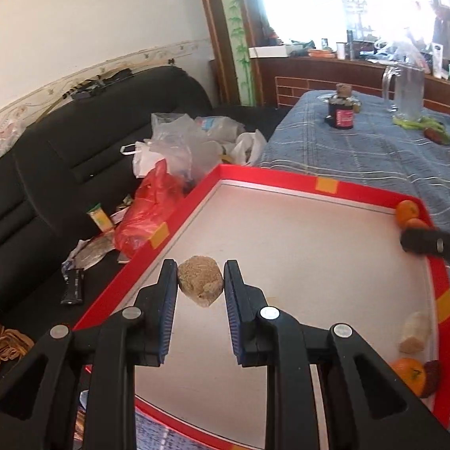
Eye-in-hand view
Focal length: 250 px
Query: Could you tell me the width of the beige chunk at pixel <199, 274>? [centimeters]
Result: Maybe 2.4 cm.
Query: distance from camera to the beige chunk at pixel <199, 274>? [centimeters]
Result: The beige chunk at pixel <199, 274> sits about 11.5 cm away.
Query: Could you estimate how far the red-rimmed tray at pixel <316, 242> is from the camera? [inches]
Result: 8.2 in.
